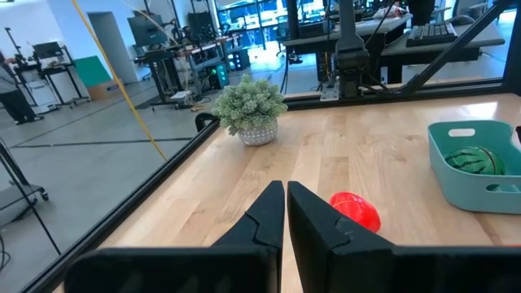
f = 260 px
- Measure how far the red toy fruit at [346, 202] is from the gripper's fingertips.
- The red toy fruit at [346, 202] is 21.7 cm away.
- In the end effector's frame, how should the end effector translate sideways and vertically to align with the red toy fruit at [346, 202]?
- To center the red toy fruit at [346, 202] on the tool axis, the gripper moves 8.6 cm to the right and 10.6 cm down.
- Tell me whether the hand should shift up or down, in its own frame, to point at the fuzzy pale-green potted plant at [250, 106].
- To aim directly at the fuzzy pale-green potted plant at [250, 106], the end effector must shift, in its own frame, down.
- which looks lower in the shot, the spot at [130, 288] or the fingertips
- In the shot, the spot at [130, 288] appears lower than the fingertips.
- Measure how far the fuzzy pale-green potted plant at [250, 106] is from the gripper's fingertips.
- The fuzzy pale-green potted plant at [250, 106] is 42.1 cm away.
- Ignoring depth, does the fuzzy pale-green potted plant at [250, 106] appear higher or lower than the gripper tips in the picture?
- The fuzzy pale-green potted plant at [250, 106] is higher in the picture.
